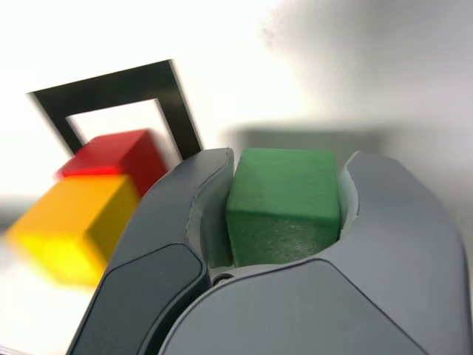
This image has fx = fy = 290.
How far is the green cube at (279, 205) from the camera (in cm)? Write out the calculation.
Physical size ≈ 4.0 cm
Endpoints: (226, 208), (339, 202)
Apparent size = √((339 - 226)² + (208 - 202)²) = 113 px
Depth = focal length · physical size / apparent size = 290 · 4.0 / 113 = 10.3 cm
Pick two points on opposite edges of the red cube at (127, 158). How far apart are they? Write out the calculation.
Physical size ≈ 5.1 cm
Endpoints: (81, 148), (166, 167)
Apparent size = √((166 - 81)² + (167 - 148)²) = 87 px
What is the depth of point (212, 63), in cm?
14.2
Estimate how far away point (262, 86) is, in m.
0.144
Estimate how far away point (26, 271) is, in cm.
32.1
